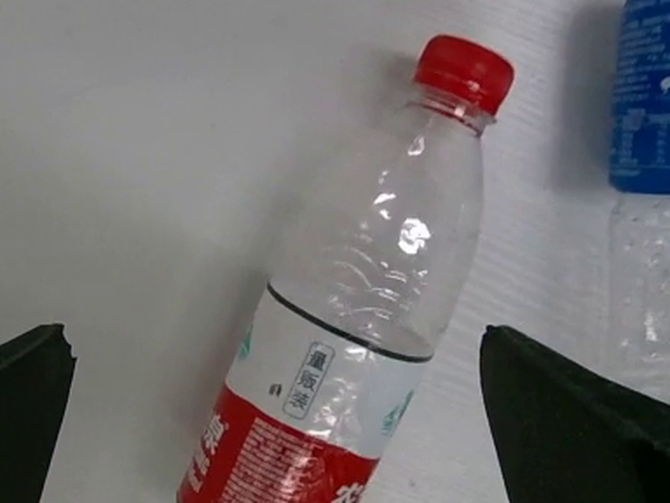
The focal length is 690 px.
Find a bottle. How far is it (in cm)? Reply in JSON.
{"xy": [351, 320], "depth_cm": 22.2}
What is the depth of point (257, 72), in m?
0.260
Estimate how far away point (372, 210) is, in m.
0.231
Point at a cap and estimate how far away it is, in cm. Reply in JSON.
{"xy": [459, 67], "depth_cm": 22.0}
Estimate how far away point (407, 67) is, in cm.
25.8
